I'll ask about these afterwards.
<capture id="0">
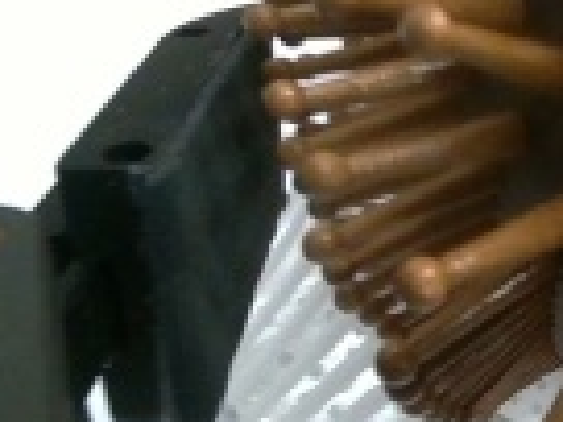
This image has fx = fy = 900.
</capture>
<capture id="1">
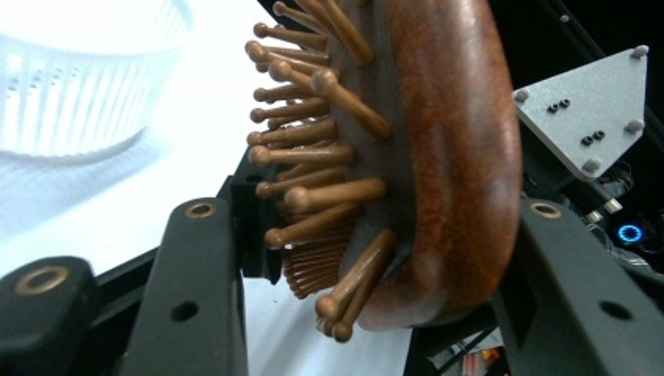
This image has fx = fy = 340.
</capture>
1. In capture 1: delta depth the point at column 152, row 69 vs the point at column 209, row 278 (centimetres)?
13.4 centimetres
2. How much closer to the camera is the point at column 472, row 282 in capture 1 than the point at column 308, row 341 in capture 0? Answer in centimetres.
11.9 centimetres
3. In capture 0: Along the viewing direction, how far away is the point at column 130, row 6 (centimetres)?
27.5 centimetres
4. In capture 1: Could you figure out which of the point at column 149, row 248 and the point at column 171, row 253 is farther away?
the point at column 149, row 248
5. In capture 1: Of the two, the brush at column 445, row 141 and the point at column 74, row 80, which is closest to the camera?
the brush at column 445, row 141
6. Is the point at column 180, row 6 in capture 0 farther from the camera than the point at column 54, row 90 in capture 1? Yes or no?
yes
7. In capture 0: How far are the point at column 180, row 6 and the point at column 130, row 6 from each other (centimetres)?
1.5 centimetres
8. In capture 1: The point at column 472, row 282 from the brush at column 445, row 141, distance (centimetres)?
2.7 centimetres
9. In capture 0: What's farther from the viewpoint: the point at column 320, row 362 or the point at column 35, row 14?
the point at column 35, row 14
